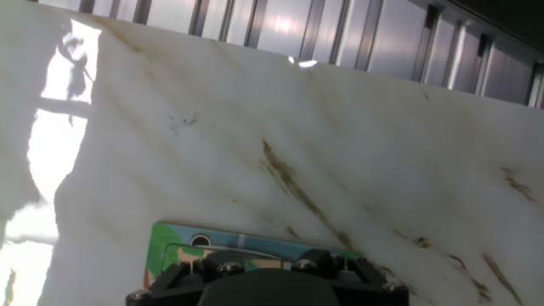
What distance is the spot at pixel 486,27 from the camera at? 261mm
From this vantage point, how far off is the spot at pixel 473,123? 269mm
If I'm looking through this camera, how far away is the spot at pixel 127,162? 272mm
Checking: how far is the spot at pixel 127,162 from the spot at pixel 402,202? 195mm
Compute the norm of the vector from the spot at pixel 280,259 to the spot at pixel 486,27. 211mm
Guess how far the spot at pixel 320,123 is from the lens. 271mm
Depth reading at the spot at pixel 402,202? 269mm
The spot at pixel 325,51 closer than 100mm to the lens? no
